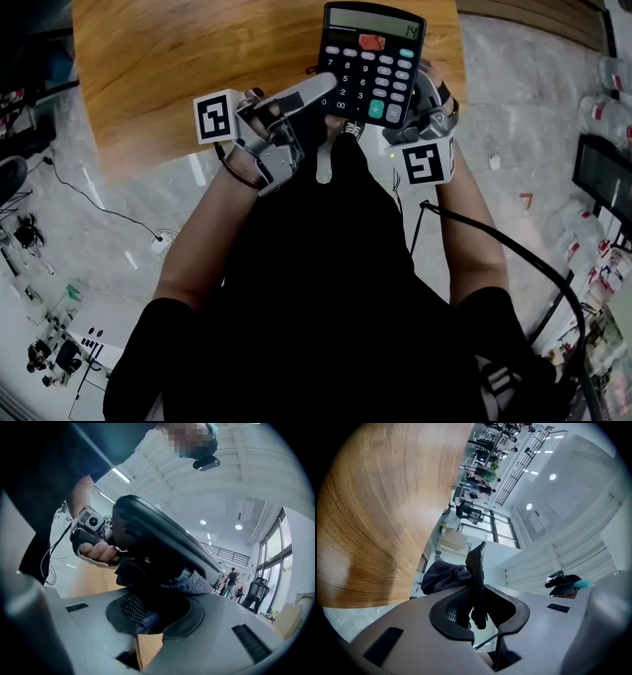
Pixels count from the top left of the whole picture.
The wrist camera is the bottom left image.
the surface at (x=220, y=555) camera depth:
4.74 m
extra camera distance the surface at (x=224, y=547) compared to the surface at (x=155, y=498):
2.47 m
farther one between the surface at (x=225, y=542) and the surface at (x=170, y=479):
the surface at (x=225, y=542)
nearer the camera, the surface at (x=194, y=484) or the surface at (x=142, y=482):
the surface at (x=194, y=484)
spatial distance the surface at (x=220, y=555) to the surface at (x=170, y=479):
6.11 m
